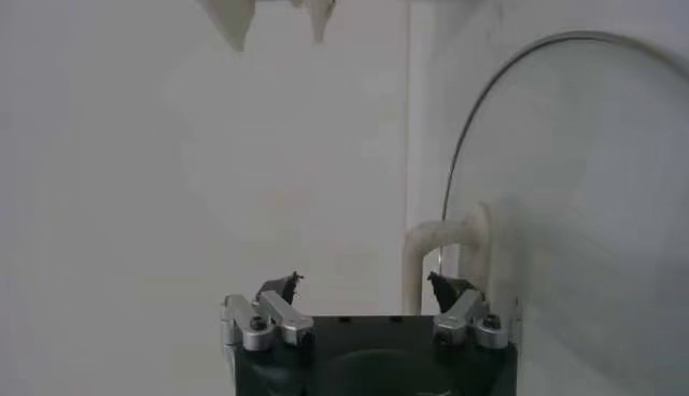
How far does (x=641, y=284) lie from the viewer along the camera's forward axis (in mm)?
132

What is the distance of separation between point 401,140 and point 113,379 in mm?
566

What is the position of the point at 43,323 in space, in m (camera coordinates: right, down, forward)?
(-0.438, 0.179, 0.508)

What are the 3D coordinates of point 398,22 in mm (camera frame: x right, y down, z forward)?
(81, -272, 541)

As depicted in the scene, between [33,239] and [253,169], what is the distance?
321 millimetres

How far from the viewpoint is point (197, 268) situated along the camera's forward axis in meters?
0.533

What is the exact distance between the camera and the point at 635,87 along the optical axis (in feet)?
0.442

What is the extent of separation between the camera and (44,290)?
50.4 centimetres

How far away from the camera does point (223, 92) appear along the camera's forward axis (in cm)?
51.8

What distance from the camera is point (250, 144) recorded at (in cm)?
53.0

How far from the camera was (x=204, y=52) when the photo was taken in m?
0.511

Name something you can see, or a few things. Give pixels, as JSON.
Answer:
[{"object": "handle", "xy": [437, 234]}]

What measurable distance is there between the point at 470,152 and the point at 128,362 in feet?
1.853

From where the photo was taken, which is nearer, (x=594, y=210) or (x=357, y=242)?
(x=594, y=210)

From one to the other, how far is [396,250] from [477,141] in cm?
31.9

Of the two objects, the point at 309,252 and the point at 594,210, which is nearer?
the point at 594,210

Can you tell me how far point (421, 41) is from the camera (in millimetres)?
458

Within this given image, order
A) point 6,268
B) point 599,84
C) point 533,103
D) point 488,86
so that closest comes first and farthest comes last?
1. point 599,84
2. point 533,103
3. point 488,86
4. point 6,268
